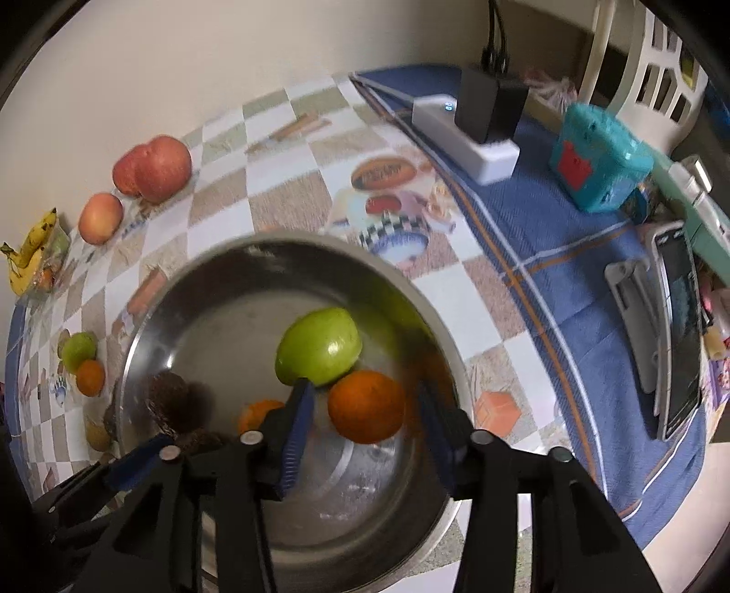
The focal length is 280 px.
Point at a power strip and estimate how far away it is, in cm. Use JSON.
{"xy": [455, 143], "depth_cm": 20.5}
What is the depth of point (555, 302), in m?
0.160
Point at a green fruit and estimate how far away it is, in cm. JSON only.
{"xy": [319, 344], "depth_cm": 13.9}
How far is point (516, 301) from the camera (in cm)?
16.5
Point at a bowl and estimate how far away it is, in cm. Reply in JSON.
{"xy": [214, 283], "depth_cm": 17.9}
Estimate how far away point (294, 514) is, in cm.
13.7
